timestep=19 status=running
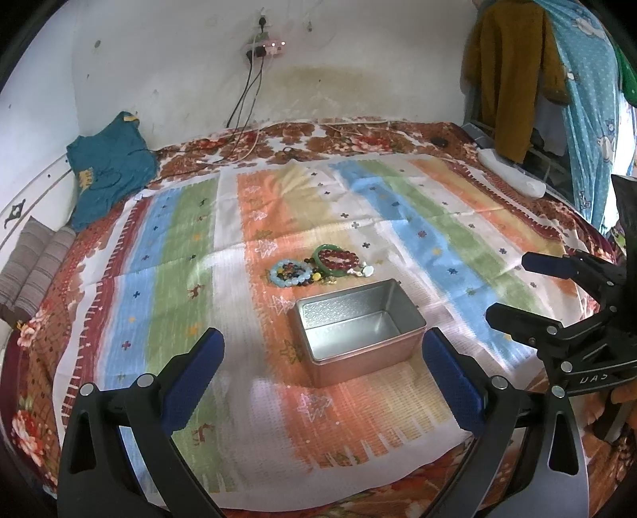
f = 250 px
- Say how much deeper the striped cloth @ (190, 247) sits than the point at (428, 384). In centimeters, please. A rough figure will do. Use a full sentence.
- The depth of the striped cloth @ (190, 247) minus the depth of the point at (428, 384) comes out to 19 cm.
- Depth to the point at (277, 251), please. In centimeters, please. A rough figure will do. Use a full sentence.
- The point at (277, 251) appears at a camera distance of 46 cm.
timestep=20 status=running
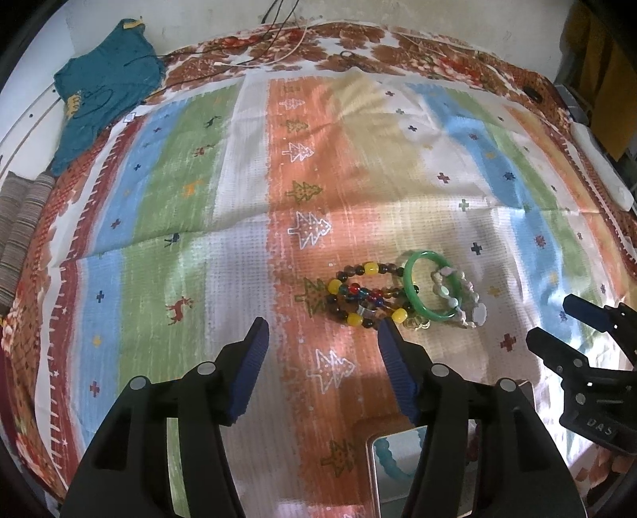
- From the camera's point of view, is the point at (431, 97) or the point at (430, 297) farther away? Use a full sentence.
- Between the point at (430, 297) and the point at (431, 97), the one lying at greater depth is the point at (431, 97).
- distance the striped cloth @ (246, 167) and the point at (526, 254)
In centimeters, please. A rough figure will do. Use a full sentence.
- The striped cloth @ (246, 167) and the point at (526, 254) are 39 cm apart.
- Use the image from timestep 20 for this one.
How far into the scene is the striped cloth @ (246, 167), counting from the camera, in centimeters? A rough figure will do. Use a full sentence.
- The image puts the striped cloth @ (246, 167) at a depth of 29 cm.
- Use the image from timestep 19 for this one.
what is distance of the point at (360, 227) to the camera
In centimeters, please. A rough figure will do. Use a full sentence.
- Looking through the camera, the point at (360, 227) is about 51 cm away.
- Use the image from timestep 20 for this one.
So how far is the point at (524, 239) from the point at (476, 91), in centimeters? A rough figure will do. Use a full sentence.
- A string stretched from the point at (524, 239) to the point at (476, 91) would measure 54 cm.
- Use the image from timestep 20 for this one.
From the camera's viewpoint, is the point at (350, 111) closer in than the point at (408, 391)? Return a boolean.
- false
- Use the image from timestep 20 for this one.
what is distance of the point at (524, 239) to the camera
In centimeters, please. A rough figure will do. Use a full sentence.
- Relative to the camera, the point at (524, 239) sits at a depth of 26 cm.
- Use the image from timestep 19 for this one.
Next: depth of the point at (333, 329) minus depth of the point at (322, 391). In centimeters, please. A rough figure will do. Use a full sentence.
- The offset in depth of the point at (333, 329) relative to the point at (322, 391) is 7 cm.
